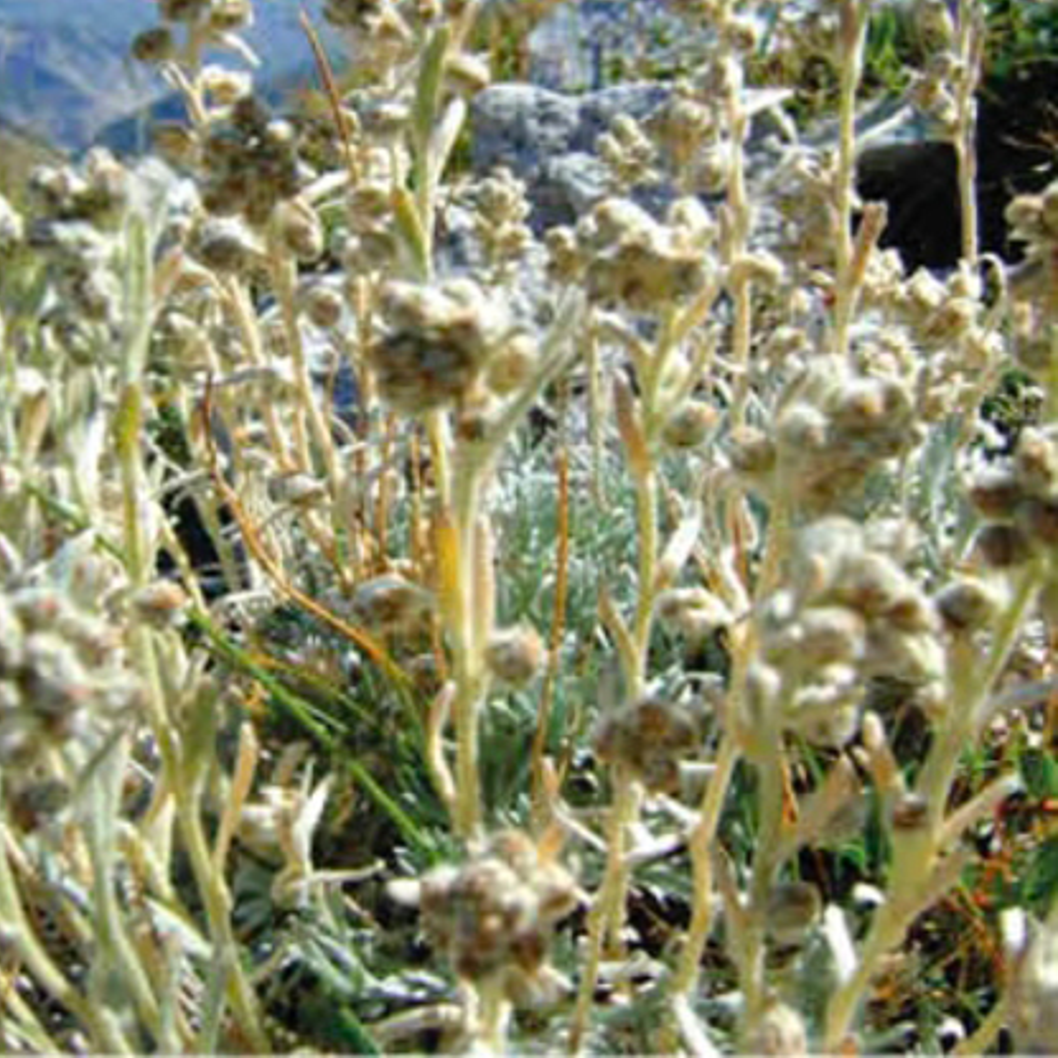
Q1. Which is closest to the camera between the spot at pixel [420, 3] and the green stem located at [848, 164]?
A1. the spot at pixel [420, 3]

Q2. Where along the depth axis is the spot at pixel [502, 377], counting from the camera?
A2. around 38.7 cm

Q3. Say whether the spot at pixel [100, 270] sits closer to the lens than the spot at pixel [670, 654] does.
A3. yes

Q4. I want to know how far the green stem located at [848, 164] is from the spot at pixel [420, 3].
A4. around 11.9 cm

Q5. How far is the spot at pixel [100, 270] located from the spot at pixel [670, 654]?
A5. around 23.8 cm

